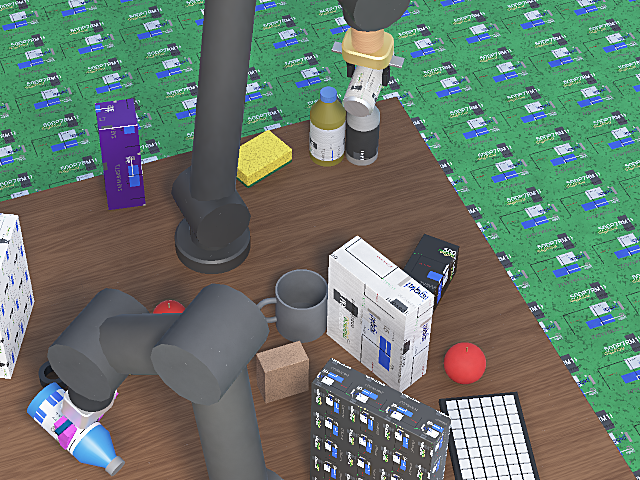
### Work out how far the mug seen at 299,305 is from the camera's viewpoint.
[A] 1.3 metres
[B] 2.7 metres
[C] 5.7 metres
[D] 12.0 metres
[B]

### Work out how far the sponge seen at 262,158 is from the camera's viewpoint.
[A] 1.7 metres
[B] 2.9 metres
[B]

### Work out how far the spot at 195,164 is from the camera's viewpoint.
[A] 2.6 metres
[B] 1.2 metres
[A]

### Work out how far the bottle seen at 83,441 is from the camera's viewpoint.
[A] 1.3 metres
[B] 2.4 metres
[B]

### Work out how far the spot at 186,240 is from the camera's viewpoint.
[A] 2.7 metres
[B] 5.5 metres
[A]

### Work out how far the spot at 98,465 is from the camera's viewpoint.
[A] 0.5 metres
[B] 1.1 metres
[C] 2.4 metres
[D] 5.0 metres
[C]

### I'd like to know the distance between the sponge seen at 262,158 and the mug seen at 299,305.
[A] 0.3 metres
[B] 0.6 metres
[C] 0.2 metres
[A]

